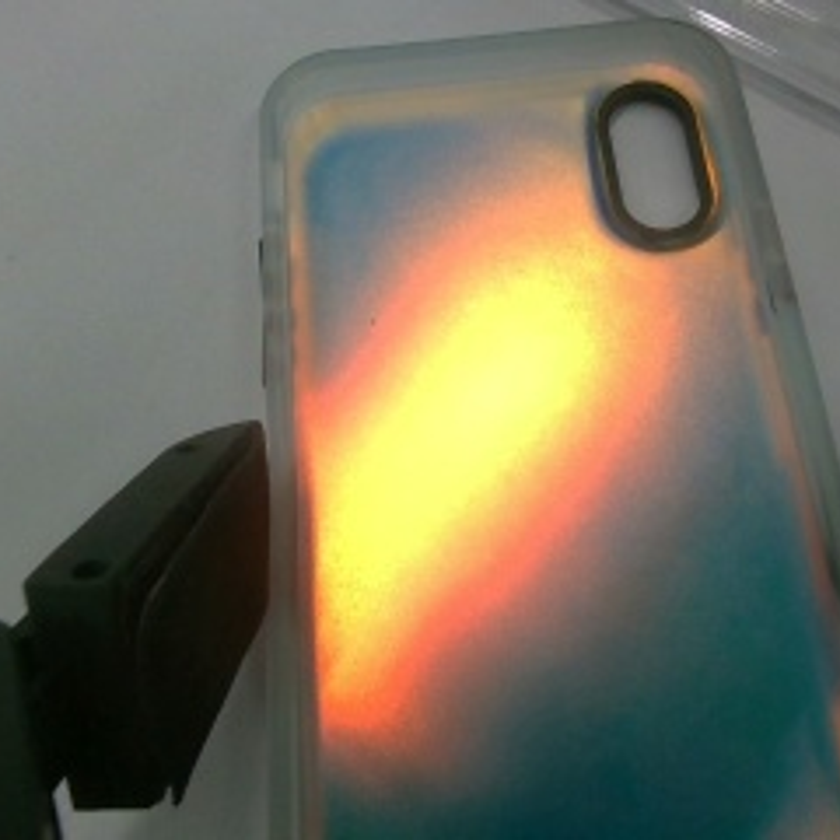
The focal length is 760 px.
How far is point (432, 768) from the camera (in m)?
0.077
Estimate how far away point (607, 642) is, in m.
0.081
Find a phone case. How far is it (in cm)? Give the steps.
Pixel: (530, 435)
Endpoints: (270, 435), (827, 429)
Apparent span = √((827 − 270)² + (435 − 429)²) = 557 px
True span ≈ 6.5 cm
Distance = focal length × true span ÷ apparent span = 760 × 6.5 ÷ 557 = 8.9 cm
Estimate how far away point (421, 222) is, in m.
0.097
